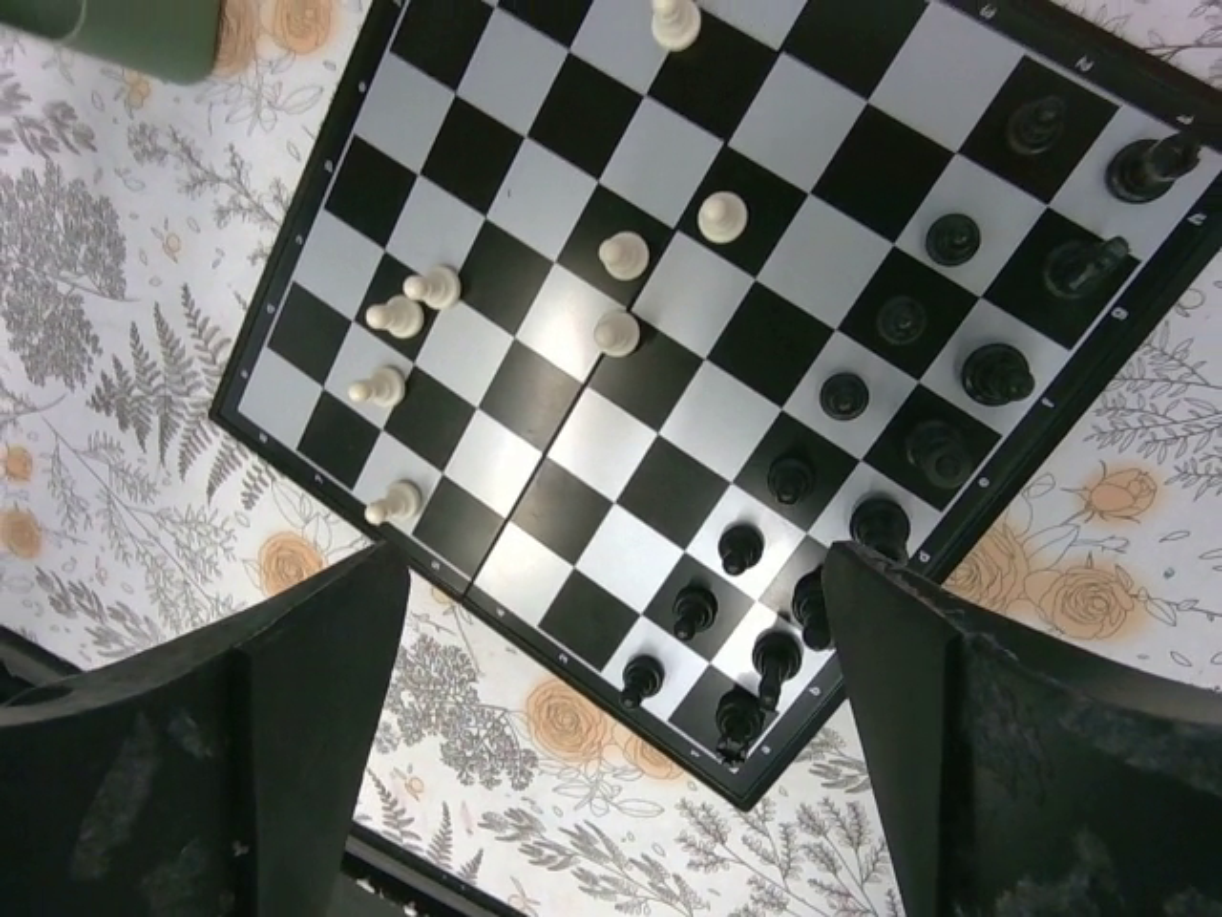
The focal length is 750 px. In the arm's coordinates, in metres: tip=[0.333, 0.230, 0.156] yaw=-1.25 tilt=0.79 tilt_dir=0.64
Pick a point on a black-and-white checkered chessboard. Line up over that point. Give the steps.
Black-and-white checkered chessboard: pixel (503, 134)
Going straight down, the gripper lands at: (718, 475)
Offset right in the image ≈ -0.077 m
Offset up in the image ≈ 0.121 m
Image right, in the arm's axes = (cos(yaw), sin(yaw)) = (cos(-1.25), sin(-1.25)) = (0.315, -0.949)
Image up, in the arm's axes = (-sin(yaw), cos(yaw)) = (0.949, 0.315)
Move = offset right × image right + offset up × image up = -0.077 × (0.315, -0.949) + 0.121 × (0.949, 0.315) = (0.091, 0.111) m
Target = tip + move = (0.333, 0.230) + (0.091, 0.111) = (0.424, 0.341) m
Length of the move = √(0.091² + 0.111²) = 0.144 m
Already lined up (within 0.02 m)? 0.144 ≥ 0.02, so no
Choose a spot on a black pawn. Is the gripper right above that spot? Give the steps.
Black pawn: pixel (642, 673)
Going straight down, the gripper lands at: (718, 475)
Offset right in the image ≈ -0.028 m
Offset up in the image ≈ -0.077 m
Image right, in the arm's axes = (cos(yaw), sin(yaw)) = (cos(-1.25), sin(-1.25)) = (0.315, -0.949)
Image up, in the arm's axes = (-sin(yaw), cos(yaw)) = (0.949, 0.315)
Move = offset right × image right + offset up × image up = -0.028 × (0.315, -0.949) + (-0.077) × (0.949, 0.315) = (-0.082, 0.002) m
Target = tip + move = (0.333, 0.230) + (-0.082, 0.002) = (0.251, 0.232) m
Length of the move = √((-0.082)² + 0.002²) = 0.082 m
Lined up (within 0.02 m)? 0.082 ≥ 0.02, so no
